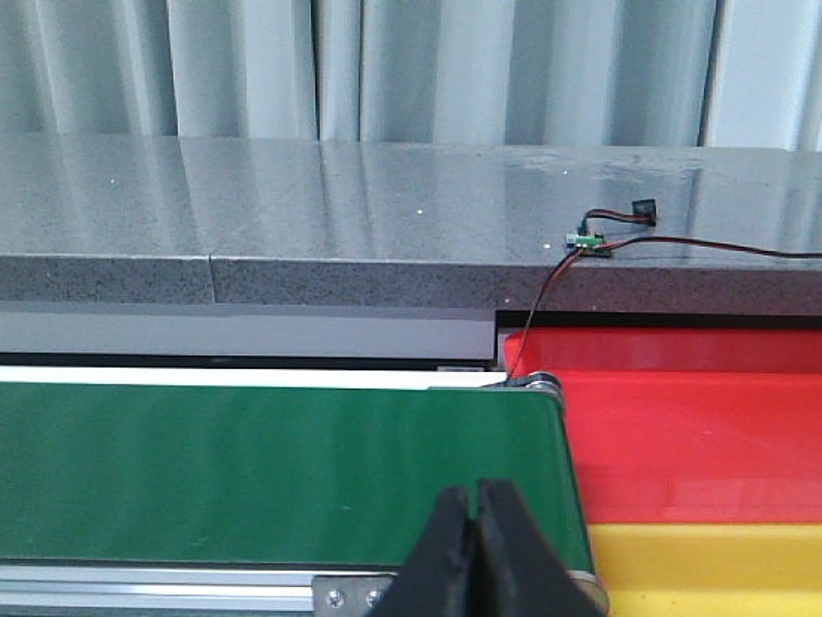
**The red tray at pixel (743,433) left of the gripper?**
no

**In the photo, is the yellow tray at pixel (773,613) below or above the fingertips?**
below

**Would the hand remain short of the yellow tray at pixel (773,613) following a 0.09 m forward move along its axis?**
yes

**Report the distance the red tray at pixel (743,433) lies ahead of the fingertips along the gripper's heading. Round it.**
~0.37 m

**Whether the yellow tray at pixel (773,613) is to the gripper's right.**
yes

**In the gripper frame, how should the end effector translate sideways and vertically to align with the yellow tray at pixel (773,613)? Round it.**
0.14 m to the right, 0.18 m down

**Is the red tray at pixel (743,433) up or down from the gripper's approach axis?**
down

